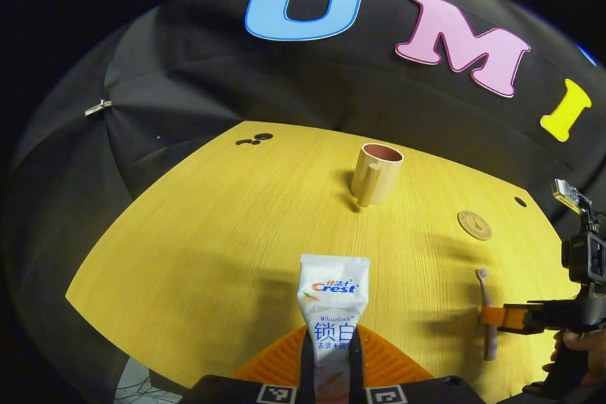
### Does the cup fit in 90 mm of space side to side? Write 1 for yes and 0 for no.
1

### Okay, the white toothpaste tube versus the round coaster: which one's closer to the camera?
The white toothpaste tube

